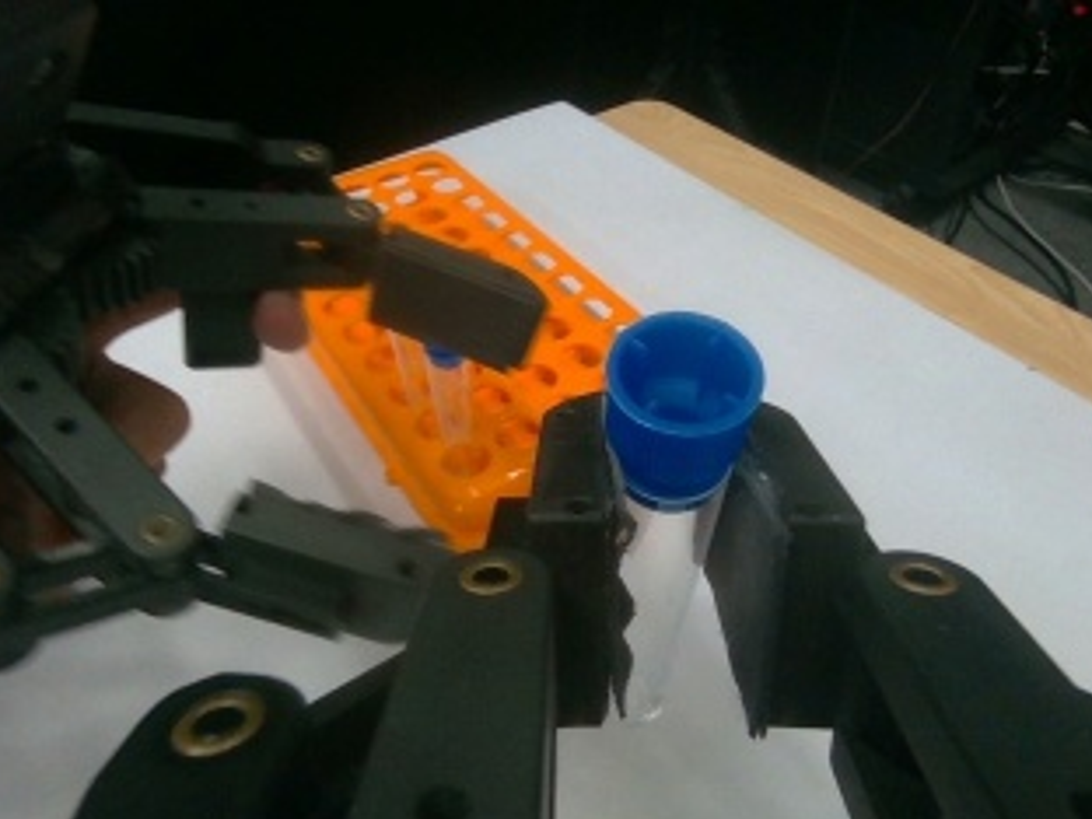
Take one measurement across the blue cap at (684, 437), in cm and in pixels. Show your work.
Physical span ≈ 2.0 cm
Edges: (684, 313), (684, 505)
Apparent span = 505 - 313 = 192 px
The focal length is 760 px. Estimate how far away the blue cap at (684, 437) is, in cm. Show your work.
Distance = focal length × physical span / apparent span = 760 × 2.0 / 192 = 7.9 cm
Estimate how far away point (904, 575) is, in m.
0.069
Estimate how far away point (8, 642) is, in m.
0.104
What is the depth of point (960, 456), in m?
0.346
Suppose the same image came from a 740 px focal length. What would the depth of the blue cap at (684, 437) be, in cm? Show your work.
Distance = focal length × physical span / apparent span = 740 × 2.0 / 192 = 7.7 cm
